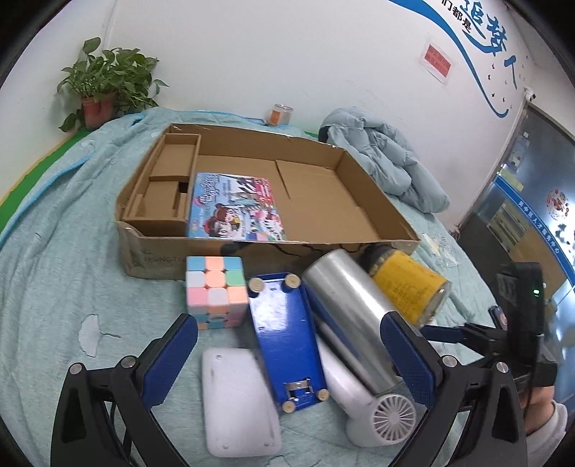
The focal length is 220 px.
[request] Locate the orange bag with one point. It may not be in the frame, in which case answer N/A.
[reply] N/A
[request] Distance from pixel x=318, y=216 to the silver can near x=352, y=305? Report lengths in mm. It may not be in the frame, in which case answer N/A.
[reply] about 247 millimeters
[request] I'd like the distance from the camera to the small can near x=279, y=114. Report lengths in mm. It may not be in the frame, in which case answer N/A.
[reply] about 844 millimeters
[request] Give me the range from the camera to the open cardboard box near x=374, y=216. Report lengths in mm. It may not be in the frame, in which case answer N/A.
[reply] about 476 millimeters
